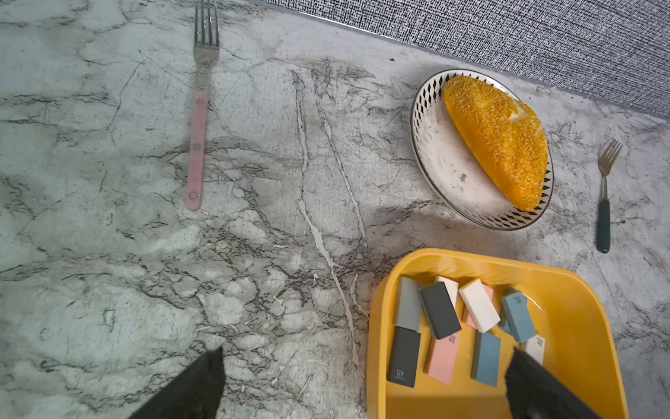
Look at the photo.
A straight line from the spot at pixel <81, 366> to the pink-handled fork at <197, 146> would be one hundred seventy-five millimetres long.
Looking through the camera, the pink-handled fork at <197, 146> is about two hundred eighty-one millimetres away.
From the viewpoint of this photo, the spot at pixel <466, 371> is two hundred eighty-two millimetres away.
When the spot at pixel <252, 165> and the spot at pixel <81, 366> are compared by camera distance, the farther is the spot at pixel <252, 165>.
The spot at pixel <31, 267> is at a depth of two hundred thirty-two millimetres.
